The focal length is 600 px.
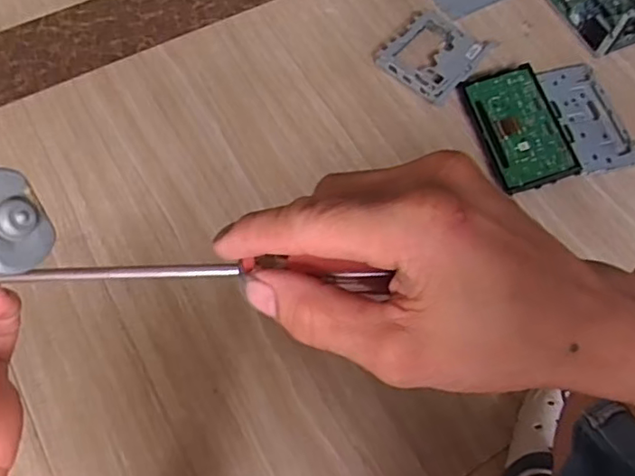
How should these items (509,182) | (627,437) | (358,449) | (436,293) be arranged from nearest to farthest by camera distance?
(436,293) < (627,437) < (358,449) < (509,182)

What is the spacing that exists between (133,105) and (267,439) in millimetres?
534

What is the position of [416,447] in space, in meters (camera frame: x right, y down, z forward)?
(0.120, 0.252, 0.725)

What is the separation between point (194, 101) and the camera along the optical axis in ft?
3.02

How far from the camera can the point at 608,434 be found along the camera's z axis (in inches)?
14.45

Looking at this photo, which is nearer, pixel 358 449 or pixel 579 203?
pixel 358 449

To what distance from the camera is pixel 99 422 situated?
0.73 metres

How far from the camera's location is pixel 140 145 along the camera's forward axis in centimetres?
89.1

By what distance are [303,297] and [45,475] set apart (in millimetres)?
628

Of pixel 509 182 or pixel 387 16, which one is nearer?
pixel 509 182

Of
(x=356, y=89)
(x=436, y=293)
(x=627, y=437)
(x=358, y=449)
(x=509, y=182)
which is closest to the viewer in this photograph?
(x=436, y=293)

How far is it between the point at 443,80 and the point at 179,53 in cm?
42.4

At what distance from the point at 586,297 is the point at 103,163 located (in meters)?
0.79

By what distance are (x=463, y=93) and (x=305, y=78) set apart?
248 mm

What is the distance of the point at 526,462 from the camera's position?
0.63 metres

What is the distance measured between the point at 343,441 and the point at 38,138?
0.62 m

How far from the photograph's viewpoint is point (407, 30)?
0.94 m

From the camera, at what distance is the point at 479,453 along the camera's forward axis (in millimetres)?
721

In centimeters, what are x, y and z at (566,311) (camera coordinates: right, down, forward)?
(8.8, 2.6, 21.0)

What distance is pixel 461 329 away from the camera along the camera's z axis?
0.20m

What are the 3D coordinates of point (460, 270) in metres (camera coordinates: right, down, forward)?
(0.046, 0.010, 0.192)

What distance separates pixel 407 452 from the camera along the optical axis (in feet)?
2.37

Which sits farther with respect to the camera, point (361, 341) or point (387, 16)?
point (387, 16)
